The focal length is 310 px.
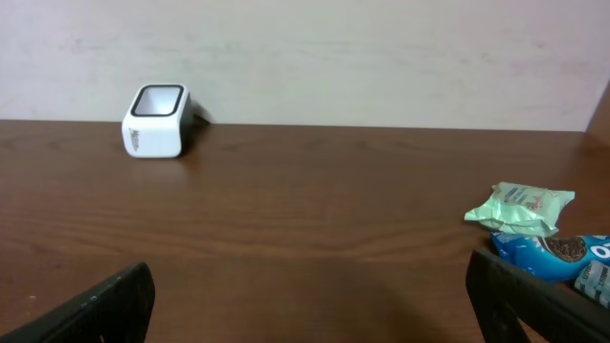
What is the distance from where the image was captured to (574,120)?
59.4 cm

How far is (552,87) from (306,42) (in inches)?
17.88

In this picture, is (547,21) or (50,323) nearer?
(50,323)

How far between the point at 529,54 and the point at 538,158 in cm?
18.4

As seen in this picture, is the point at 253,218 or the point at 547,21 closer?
the point at 253,218

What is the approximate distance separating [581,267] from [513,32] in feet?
1.35

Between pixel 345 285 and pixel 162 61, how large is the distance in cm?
49.6

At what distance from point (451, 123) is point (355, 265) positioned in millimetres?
419

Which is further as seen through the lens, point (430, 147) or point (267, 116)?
point (267, 116)

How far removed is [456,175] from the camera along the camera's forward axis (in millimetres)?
461

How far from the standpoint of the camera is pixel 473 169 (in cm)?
48.1

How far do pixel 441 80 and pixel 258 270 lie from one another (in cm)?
47.3

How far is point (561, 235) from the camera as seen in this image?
35.5cm

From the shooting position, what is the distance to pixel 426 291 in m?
0.29

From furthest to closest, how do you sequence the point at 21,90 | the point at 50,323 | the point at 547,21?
1. the point at 21,90
2. the point at 547,21
3. the point at 50,323

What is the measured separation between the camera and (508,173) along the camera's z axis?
0.47 m

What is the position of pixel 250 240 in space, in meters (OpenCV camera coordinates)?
(-0.060, 0.075, 0.339)

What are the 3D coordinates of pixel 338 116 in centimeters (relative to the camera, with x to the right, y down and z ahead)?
(6.5, -10.6, 59.9)

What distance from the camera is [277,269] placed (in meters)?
0.30

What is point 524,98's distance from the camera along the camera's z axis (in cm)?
57.6

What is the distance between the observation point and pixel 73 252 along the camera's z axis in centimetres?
31.8

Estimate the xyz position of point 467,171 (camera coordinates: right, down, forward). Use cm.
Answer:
(24.8, 0.1, 47.2)

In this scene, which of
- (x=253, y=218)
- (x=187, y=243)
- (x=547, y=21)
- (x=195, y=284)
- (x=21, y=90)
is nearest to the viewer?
(x=195, y=284)
